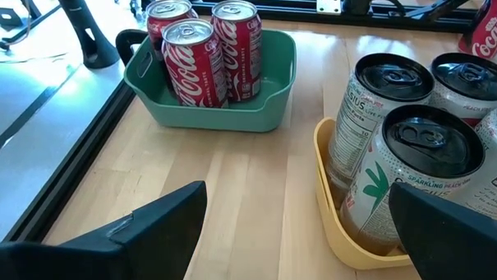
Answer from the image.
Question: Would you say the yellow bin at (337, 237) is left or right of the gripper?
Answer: right

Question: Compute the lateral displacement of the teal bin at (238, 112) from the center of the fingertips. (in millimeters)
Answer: 43 mm to the left

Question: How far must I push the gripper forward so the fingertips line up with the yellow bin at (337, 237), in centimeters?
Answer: approximately 8.7 cm

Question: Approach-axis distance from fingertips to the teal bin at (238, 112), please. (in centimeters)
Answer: approximately 22.2 cm

